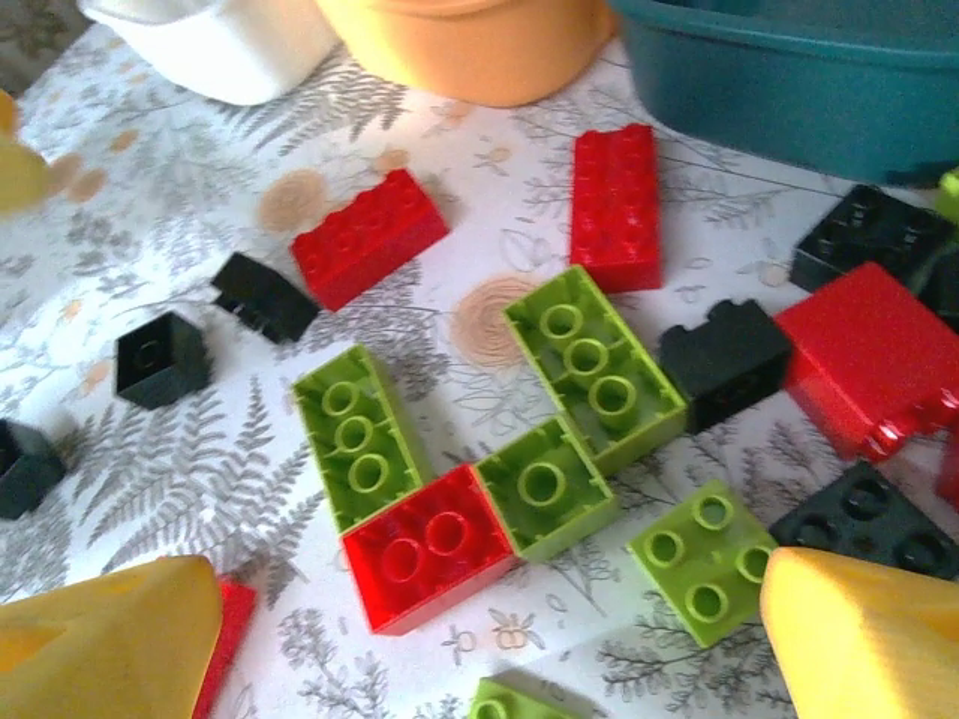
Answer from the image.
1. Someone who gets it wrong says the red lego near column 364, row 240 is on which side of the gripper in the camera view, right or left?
right
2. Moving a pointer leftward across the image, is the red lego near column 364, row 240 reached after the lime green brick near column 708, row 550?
yes
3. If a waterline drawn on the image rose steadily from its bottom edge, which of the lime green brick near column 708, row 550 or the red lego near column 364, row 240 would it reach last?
the red lego
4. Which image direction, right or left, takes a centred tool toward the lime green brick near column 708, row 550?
right
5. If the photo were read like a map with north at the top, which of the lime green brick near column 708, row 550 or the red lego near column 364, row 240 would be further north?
the red lego
